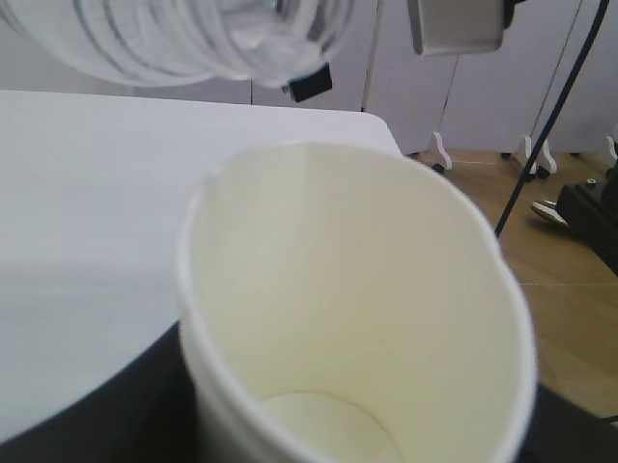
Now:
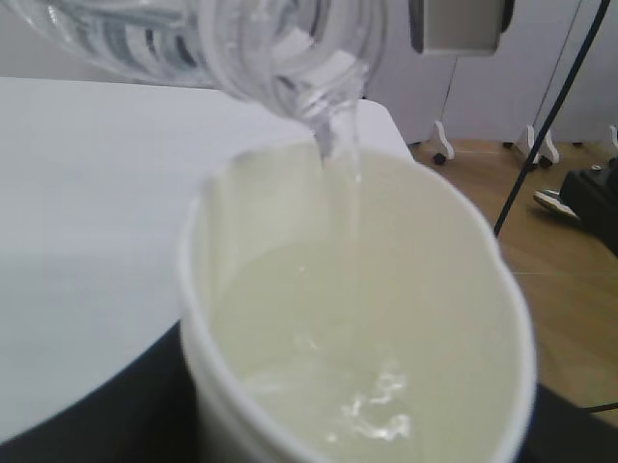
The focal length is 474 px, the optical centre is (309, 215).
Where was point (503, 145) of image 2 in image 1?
[501, 155]
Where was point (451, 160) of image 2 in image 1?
[449, 170]
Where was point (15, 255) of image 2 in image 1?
[13, 265]
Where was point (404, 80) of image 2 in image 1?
[402, 91]
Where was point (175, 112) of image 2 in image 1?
[174, 123]
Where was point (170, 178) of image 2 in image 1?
[168, 189]
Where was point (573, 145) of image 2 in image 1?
[570, 155]
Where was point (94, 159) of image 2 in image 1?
[92, 169]
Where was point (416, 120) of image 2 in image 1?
[415, 130]
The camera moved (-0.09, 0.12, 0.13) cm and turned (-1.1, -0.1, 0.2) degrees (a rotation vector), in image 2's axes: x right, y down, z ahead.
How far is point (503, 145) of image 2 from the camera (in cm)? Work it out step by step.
In image 1: (501, 155)
Lens distortion: small
Without the rotation = (501, 155) rotated by (1.1, 0.1, -0.2) degrees = (502, 145)
Disparity in x = 502 - 503 = -1 px, too small to triangulate
Estimated depth ≈ 233.5 cm
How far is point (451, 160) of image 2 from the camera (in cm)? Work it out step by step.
In image 1: (449, 170)
Lens distortion: small
Without the rotation = (449, 170) rotated by (1.1, 0.1, -0.2) degrees = (450, 160)
Disparity in x = 450 - 451 = -1 px, too small to triangulate
Estimated depth ≈ 216.6 cm
